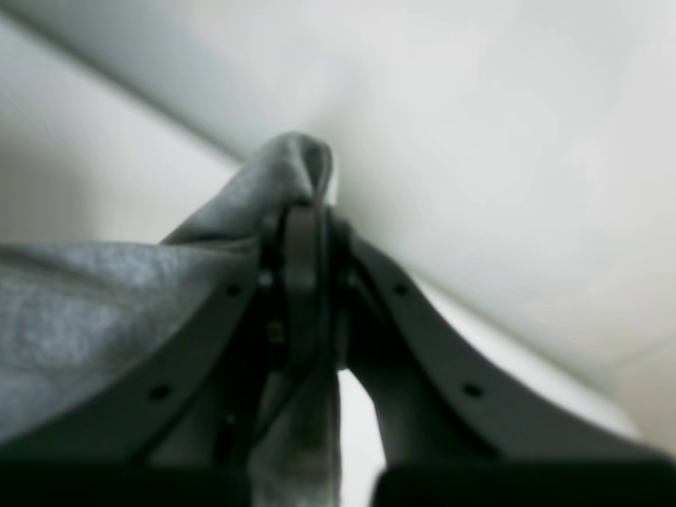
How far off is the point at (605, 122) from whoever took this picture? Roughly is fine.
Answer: roughly 405 millimeters
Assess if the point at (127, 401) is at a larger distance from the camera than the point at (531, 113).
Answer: nope
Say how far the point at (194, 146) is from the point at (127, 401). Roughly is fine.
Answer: roughly 544 millimeters
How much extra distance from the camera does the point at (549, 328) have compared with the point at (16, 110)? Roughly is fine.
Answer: roughly 170 millimeters
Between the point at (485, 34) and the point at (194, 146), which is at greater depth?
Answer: the point at (194, 146)
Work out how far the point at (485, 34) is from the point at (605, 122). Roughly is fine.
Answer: roughly 152 millimeters
